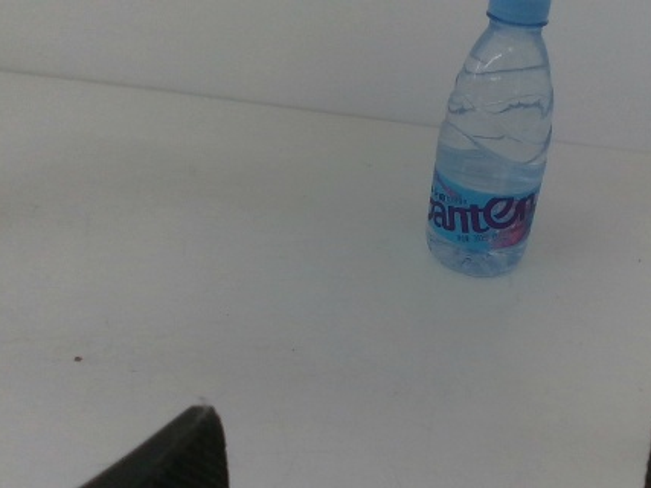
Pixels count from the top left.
Check: the bottle at pixel (494, 136) lies to the left of the end effector? -> No
Is it an upward or downward move in the gripper's image to point at the bottle at pixel (494, 136)? -> Up
Ignoring left-right and up-down, how far ahead of the fingers along the gripper's pointing direction is the bottle at pixel (494, 136)? -> 28.9 cm
